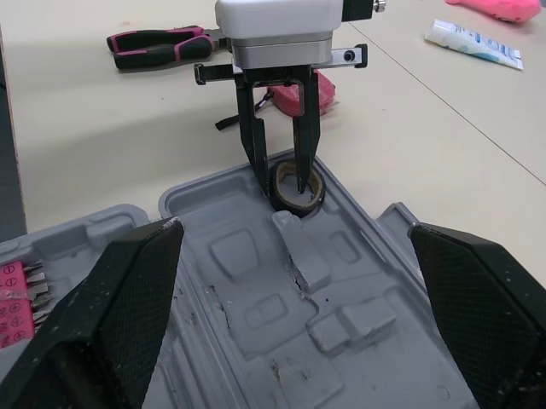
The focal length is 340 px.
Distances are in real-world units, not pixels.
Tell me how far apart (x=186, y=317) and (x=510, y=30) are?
1.911 feet

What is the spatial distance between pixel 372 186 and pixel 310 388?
0.511ft

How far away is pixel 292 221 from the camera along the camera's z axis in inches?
8.54

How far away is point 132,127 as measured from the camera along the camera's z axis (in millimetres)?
273

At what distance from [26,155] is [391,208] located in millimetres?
267

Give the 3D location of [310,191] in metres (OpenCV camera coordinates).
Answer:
(0.025, -0.010, 0.238)

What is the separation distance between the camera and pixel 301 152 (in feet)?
0.70

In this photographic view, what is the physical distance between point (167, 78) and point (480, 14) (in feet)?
1.57

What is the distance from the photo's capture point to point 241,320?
0.18 m

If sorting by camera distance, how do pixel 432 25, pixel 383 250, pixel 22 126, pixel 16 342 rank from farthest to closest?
pixel 432 25 → pixel 22 126 → pixel 383 250 → pixel 16 342

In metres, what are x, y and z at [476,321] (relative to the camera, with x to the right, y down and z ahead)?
(0.043, 0.025, 0.070)

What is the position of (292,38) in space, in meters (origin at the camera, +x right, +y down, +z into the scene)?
(0.008, -0.072, 0.142)

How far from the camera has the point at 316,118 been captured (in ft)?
0.69

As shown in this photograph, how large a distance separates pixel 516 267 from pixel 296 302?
0.454 ft

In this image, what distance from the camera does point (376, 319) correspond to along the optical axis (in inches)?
7.29

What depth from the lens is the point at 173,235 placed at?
0.309 feet

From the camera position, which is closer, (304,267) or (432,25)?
(304,267)

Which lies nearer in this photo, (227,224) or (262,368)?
(262,368)

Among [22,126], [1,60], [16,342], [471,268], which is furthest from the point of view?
[1,60]

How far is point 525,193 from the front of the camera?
0.924ft

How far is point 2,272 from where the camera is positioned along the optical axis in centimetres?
17.4

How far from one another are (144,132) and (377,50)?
11.50 inches
